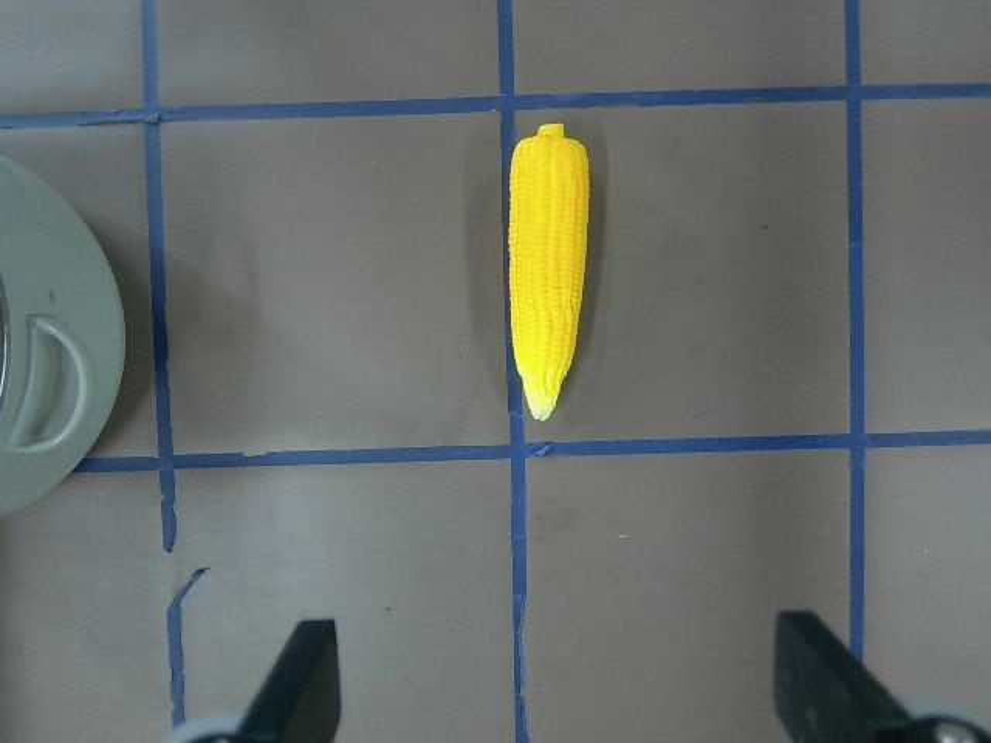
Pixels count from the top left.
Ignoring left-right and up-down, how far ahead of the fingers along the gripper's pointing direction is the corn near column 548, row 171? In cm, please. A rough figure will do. 30 centimeters.
